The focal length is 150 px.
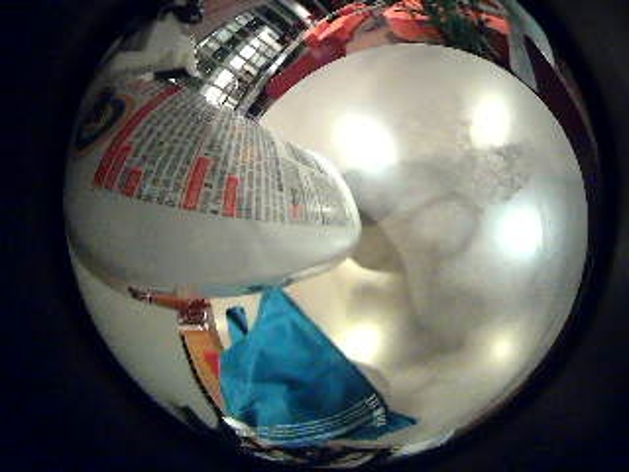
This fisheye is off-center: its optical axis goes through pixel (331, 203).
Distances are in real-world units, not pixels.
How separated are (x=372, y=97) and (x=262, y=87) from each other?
5.638 meters

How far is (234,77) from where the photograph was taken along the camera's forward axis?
10.489 ft

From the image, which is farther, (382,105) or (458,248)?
(382,105)

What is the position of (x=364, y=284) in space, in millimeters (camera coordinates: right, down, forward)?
(28, 81, 122)

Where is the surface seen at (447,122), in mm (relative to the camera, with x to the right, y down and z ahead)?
(113, -73, 116)

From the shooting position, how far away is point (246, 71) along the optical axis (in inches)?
131.55

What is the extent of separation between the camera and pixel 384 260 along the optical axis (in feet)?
0.391

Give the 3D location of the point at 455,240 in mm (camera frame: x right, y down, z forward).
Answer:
(92, 35, 90)

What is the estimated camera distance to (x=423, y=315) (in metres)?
0.084

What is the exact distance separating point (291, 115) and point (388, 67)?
0.240 metres

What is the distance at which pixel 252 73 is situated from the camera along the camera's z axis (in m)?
3.502

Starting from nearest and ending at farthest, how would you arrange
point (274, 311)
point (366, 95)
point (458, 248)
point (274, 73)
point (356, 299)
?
point (458, 248), point (356, 299), point (274, 311), point (366, 95), point (274, 73)

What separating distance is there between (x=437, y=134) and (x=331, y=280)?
0.600 ft

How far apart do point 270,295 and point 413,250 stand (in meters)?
0.204

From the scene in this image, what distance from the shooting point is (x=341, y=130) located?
7.96 inches

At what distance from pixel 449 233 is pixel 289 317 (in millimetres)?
200

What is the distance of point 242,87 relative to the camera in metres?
3.610

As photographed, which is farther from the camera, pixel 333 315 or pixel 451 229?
pixel 333 315

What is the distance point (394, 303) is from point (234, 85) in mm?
5680

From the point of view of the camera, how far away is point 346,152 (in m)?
0.182

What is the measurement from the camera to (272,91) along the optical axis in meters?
0.672

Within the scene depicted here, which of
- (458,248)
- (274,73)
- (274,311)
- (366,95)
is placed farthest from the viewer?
(274,73)

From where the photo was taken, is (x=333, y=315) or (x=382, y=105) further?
(x=382, y=105)
